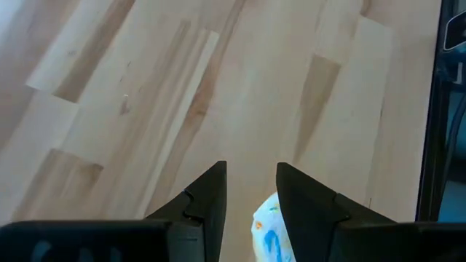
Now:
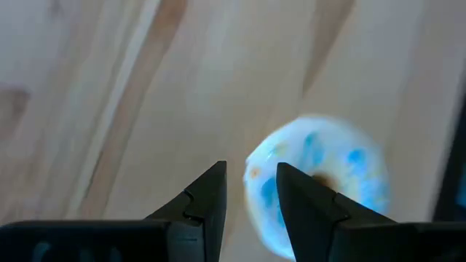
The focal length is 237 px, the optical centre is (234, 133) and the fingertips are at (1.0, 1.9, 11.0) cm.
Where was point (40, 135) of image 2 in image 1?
[107, 193]
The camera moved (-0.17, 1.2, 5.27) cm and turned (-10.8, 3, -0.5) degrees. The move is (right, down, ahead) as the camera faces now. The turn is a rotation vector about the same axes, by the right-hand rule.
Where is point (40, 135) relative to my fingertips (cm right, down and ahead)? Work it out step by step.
Match in image 1: (107, 193)
Lens distortion: small
Corrected for the turn = (107, 193) rotated by (10.8, -3, 0.5) degrees = (94, 147)
Parallax in x = 94 − 40 = 54 px
Pixels from centre = 94 − 234 = -140 px
Depth = (focal length × move right − pixels from centre × move ahead) ÷ parallax = (237 × (-0.17) − (-140) × 5.27) ÷ 54 = (-40.29 − (-737.8)) ÷ 54 = 697.51 ÷ 54 = 12.9 cm
Right of the camera = (x − centre x) × depth ÷ focal length = (40 − 234) × 12.9 ÷ 237 = -10.6 cm
Down from the camera = (y − centre y) × depth ÷ focal length = (135 − 133) × 12.9 ÷ 237 = 0.1 cm
From the fingertips = (right, down, depth) − fingertips = (-10.6, 0.1, 12.9) − (1.0, 1.9, 11.0) = (-11.6, -1.8, 1.9) cm
Would the fingertips close on that exact spot? no
